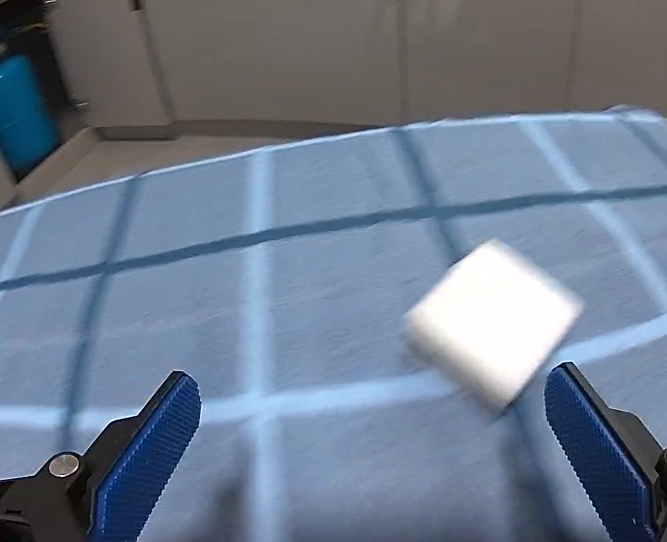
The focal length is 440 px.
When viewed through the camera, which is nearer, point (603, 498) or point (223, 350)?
point (603, 498)

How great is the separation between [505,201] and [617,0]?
88.6cm

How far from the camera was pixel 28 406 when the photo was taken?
0.614 ft

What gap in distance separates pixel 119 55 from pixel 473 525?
158.4 centimetres

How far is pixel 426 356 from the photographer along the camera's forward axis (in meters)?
0.175

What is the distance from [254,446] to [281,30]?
3.718ft

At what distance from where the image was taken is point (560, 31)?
80.8 cm

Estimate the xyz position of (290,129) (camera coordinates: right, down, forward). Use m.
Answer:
(-0.133, -0.422, 1.279)

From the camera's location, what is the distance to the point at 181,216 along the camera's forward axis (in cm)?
27.6

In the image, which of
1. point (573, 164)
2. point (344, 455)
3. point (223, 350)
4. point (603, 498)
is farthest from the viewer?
point (573, 164)

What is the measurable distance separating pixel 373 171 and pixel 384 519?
8.12 inches

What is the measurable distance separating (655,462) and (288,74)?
4.056 feet

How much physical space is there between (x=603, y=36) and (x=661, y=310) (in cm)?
93.0

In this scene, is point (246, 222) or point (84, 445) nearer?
point (84, 445)

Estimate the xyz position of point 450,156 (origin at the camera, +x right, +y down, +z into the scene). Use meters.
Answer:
(0.078, -0.076, 0.282)

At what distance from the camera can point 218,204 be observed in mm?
279

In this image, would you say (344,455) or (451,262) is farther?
(451,262)

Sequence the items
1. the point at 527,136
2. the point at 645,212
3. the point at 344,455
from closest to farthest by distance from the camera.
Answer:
the point at 344,455 → the point at 645,212 → the point at 527,136

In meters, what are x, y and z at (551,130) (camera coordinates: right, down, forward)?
(0.167, -0.108, 0.299)

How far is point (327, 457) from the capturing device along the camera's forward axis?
0.158 metres

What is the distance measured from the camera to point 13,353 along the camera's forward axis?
0.213 meters

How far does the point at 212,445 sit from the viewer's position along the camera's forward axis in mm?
166

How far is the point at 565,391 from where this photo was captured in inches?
3.66
